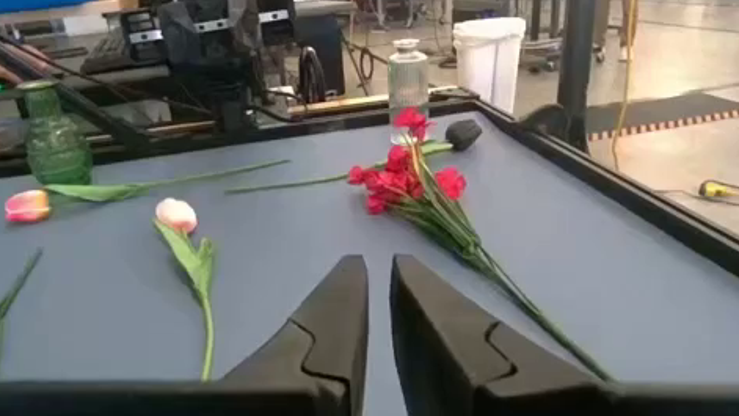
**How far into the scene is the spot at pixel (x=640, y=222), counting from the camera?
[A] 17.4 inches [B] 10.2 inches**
[A]

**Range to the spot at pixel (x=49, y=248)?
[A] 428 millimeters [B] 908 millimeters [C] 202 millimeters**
[A]

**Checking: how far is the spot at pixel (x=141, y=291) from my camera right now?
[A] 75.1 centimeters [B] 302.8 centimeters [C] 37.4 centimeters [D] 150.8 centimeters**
[C]

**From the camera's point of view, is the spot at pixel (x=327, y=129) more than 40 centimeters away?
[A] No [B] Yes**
[B]

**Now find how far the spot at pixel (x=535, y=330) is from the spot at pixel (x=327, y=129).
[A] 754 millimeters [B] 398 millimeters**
[B]

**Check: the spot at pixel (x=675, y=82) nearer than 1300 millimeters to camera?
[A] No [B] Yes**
[A]

